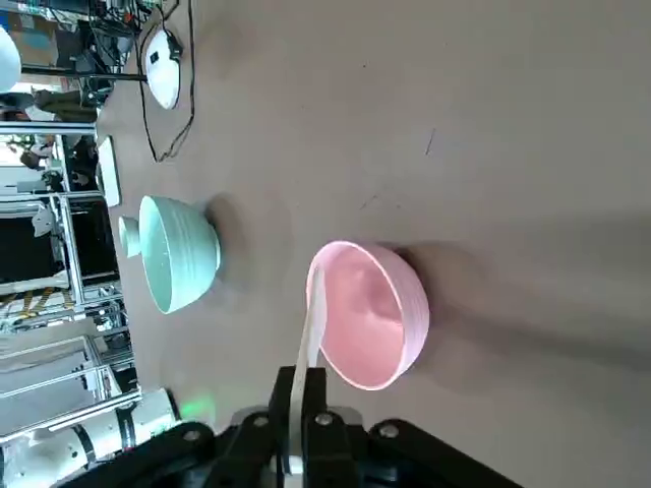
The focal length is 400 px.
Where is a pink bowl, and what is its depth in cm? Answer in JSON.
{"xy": [367, 313], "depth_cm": 35.8}
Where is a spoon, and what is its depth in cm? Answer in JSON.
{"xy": [308, 351], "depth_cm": 15.9}
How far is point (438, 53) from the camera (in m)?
0.278
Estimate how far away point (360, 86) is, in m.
0.347
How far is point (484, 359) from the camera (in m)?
0.284
